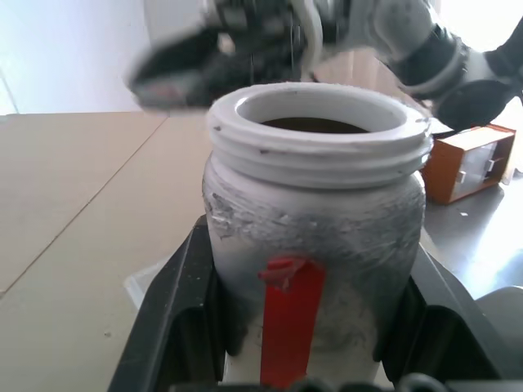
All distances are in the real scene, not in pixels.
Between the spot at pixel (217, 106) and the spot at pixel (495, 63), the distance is 318 mm.
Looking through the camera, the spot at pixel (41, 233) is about 338 mm away.
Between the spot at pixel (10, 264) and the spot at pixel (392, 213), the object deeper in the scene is the spot at pixel (10, 264).
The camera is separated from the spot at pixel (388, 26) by 246 mm.
